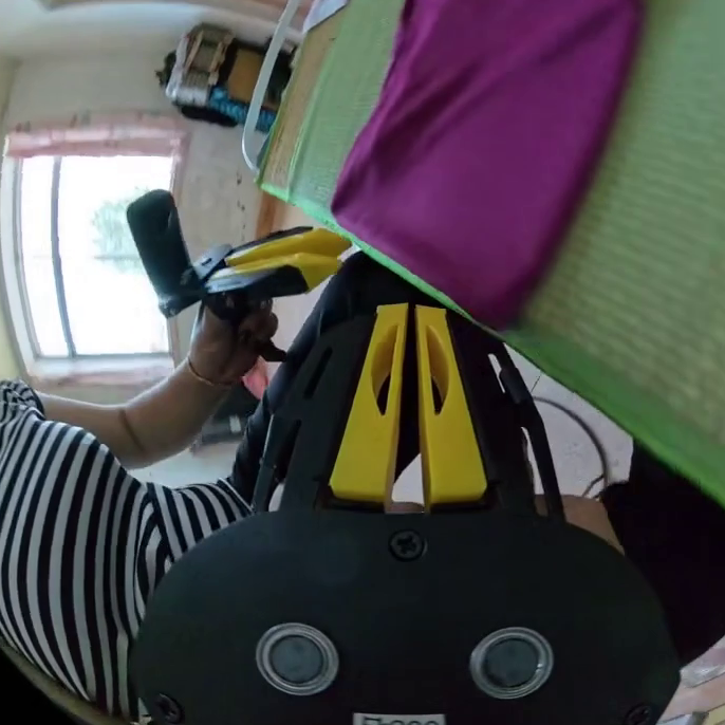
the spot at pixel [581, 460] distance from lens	82.2 cm
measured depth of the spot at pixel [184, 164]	263.0 cm
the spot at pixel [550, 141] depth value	14.6 cm
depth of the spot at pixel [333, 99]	46.9 cm
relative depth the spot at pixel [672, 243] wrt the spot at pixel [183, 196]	-279.5 cm
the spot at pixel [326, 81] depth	50.3 cm
